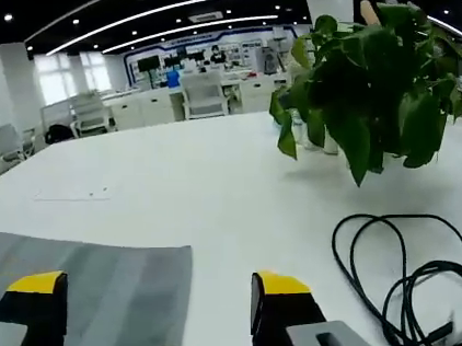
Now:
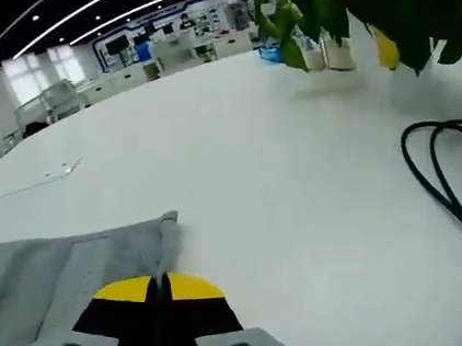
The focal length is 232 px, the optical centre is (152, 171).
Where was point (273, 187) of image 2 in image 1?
[244, 240]
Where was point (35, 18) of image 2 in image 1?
[75, 21]
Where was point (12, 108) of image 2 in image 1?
[38, 105]
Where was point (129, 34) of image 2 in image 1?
[161, 54]
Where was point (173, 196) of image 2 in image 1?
[188, 234]
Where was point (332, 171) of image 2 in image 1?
[281, 237]
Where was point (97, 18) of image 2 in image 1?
[134, 33]
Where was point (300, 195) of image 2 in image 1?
[257, 247]
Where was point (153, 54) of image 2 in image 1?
[182, 83]
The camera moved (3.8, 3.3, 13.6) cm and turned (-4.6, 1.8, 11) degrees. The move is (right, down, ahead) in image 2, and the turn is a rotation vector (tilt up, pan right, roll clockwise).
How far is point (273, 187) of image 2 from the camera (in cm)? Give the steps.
Match in image 1: (244, 240)
Lens distortion: too large to triangulate
Depth by eye ≈ 15.3 cm
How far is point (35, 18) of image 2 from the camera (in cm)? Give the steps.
Match in image 1: (75, 21)
Lens distortion: too large to triangulate
Depth by eye ≈ 374.2 cm
